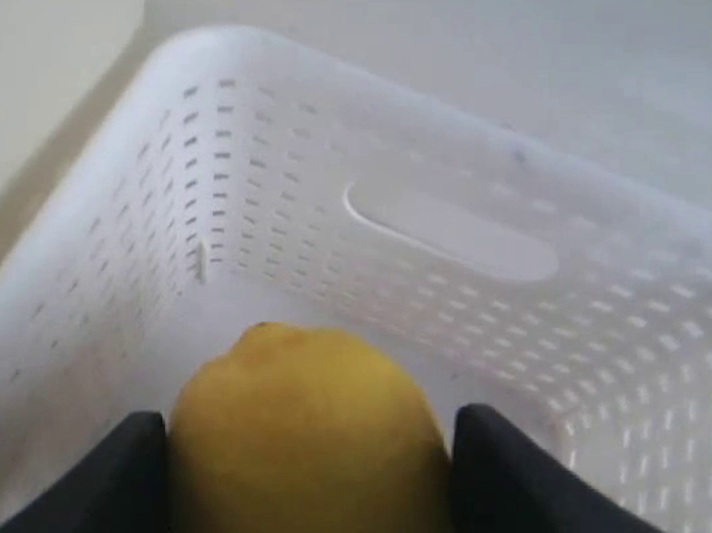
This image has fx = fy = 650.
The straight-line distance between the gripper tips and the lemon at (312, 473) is 1.7 cm.
